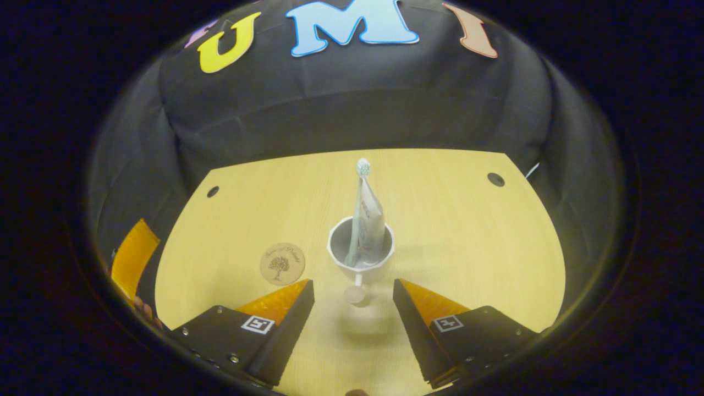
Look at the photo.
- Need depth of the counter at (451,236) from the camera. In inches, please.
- 10.4 in
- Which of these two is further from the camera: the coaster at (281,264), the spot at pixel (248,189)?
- the spot at pixel (248,189)
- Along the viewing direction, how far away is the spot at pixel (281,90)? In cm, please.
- 39.4 cm
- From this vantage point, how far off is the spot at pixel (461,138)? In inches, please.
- 17.7 in
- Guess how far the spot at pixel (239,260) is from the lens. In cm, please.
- 28.0 cm
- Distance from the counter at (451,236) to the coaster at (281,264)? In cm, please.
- 29.7 cm
